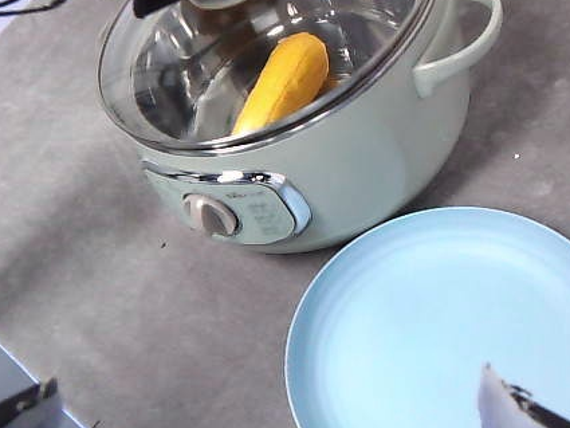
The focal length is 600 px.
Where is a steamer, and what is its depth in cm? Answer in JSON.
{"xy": [372, 133], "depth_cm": 35.9}
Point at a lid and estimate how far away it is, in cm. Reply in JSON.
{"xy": [360, 12], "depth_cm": 47.4}
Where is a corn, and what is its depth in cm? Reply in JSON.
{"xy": [283, 79], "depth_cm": 44.1}
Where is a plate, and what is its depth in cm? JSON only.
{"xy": [462, 362], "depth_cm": 37.5}
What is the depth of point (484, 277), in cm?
39.6
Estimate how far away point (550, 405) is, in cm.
34.6
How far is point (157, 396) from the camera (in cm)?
45.0
